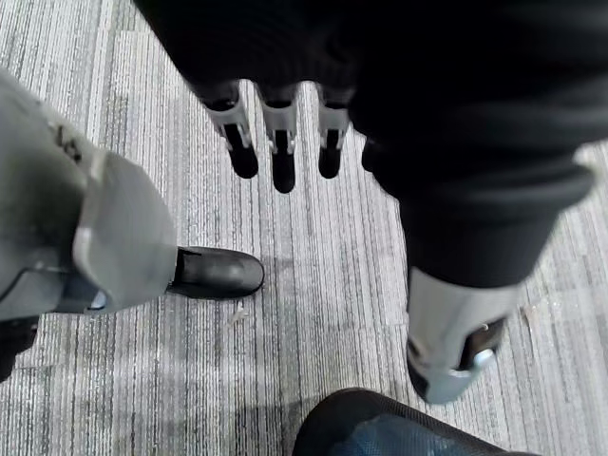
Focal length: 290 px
(1) Order pixel (580, 210) and pixel (472, 376) by distance to the camera: which is closest?
a) pixel (580, 210)
b) pixel (472, 376)
Solution: b)
(2) What is the true 3D distance from pixel (579, 222) to pixel (274, 219)?
a) 60.4 centimetres
b) 30.8 centimetres
c) 232.9 centimetres
d) 118.6 centimetres
Solution: a)
(3) depth of pixel (228, 170) relative to pixel (113, 197), how much more
a) 34.4 centimetres
b) 70.4 centimetres
c) 16.8 centimetres
d) 8.2 centimetres
Solution: a)
(4) From where this photo was taken, how far away is pixel (54, 248)?
a) 16.7 centimetres
b) 4.0 centimetres
c) 33.8 centimetres
d) 8.2 centimetres
Solution: d)
(5) If I'm looking through this camera, how far away is pixel (274, 219)?
a) 44.3 centimetres
b) 27.9 centimetres
c) 70.4 centimetres
d) 17.6 centimetres
Solution: a)
(6) Would you say pixel (579, 222) sits under 100 centimetres away from the camera?
a) No
b) Yes
Solution: b)
(7) Distance, pixel (228, 170) to pixel (54, 248)?
a) 38.0 centimetres
b) 55.4 centimetres
Solution: a)
